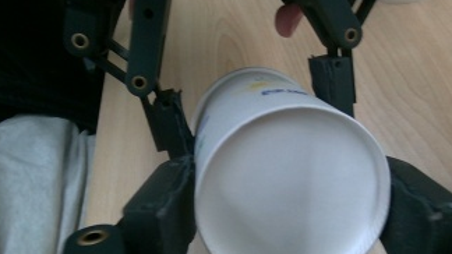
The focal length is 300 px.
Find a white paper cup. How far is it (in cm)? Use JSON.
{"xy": [292, 193], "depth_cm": 7.8}
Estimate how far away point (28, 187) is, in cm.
21.3
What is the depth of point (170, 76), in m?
0.28
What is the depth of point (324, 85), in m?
0.13
